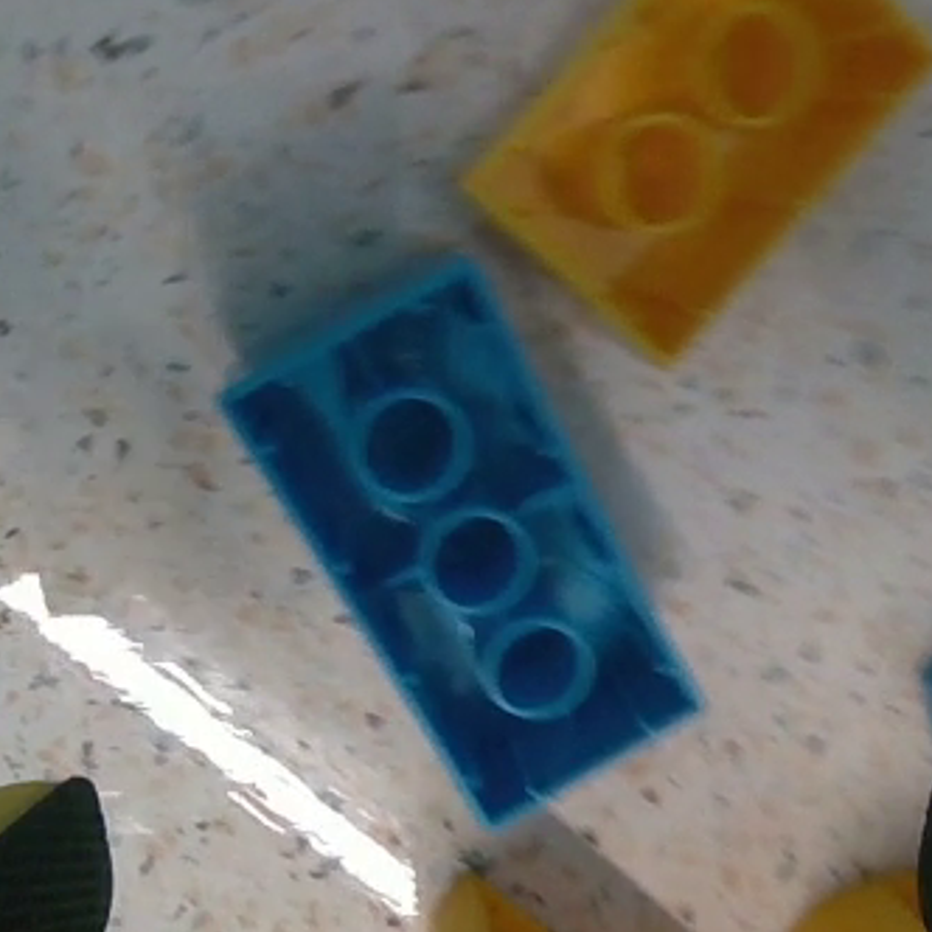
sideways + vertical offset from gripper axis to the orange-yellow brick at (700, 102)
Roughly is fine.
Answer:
1 inch to the right and 2 inches up should do it.
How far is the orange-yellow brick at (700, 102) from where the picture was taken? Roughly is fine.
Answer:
Estimated at 5 inches.
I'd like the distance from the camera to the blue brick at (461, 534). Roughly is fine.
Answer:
I'd estimate 5 inches.
